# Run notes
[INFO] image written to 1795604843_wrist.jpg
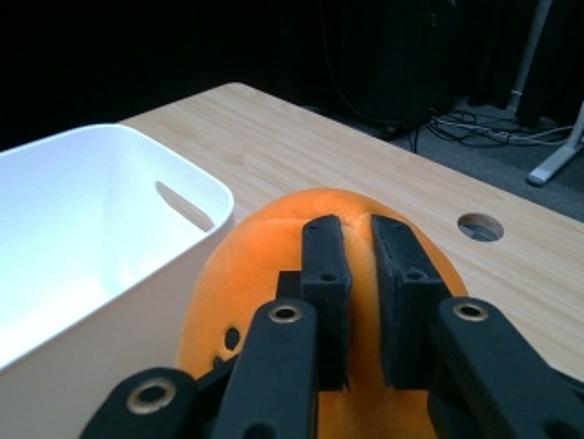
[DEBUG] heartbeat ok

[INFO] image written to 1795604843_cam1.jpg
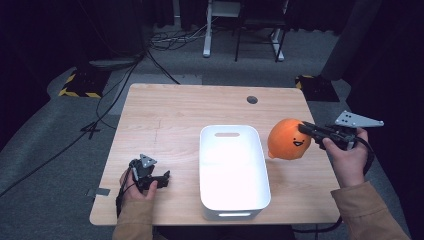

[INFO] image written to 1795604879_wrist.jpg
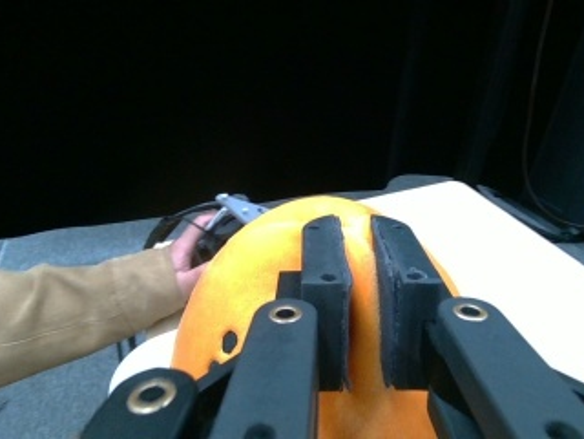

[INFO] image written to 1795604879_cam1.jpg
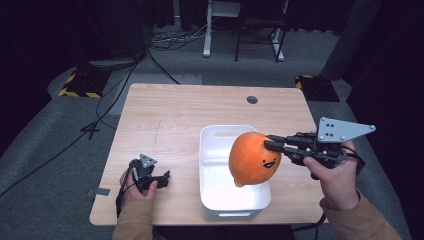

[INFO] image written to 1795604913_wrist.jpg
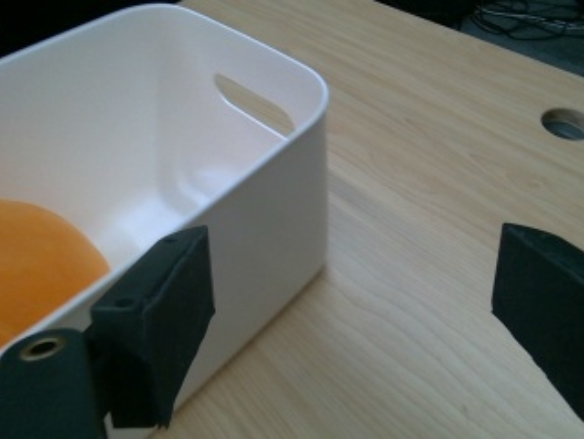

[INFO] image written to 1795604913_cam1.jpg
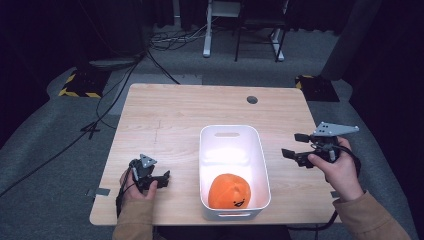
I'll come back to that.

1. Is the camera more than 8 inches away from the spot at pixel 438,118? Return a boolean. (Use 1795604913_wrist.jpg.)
True
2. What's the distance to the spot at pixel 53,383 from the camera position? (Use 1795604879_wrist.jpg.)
Looks like 47.4 inches.
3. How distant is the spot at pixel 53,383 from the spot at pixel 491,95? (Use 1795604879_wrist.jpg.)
The distance is about 71.2 inches.
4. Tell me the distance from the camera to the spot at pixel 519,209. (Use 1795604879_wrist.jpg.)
Somewhere near 66.9 inches.
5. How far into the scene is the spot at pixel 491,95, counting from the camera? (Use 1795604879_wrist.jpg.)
Around 60.0 inches.
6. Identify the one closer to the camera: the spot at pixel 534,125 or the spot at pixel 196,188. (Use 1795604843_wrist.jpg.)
The spot at pixel 196,188, I think.
